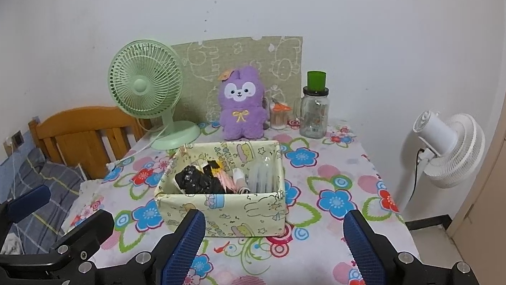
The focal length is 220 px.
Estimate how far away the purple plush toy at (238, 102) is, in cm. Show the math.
Real span: about 12.5 cm
Opposite edges: (219, 103), (262, 101)
Span in pixels = sqrt((262 - 219)^2 + (103 - 101)^2) = 43 px
Distance = focal length * real span / span in pixels = 220 * 12.5 / 43 = 64.0 cm
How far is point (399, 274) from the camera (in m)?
0.065
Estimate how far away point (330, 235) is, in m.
0.342
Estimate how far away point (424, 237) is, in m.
1.083
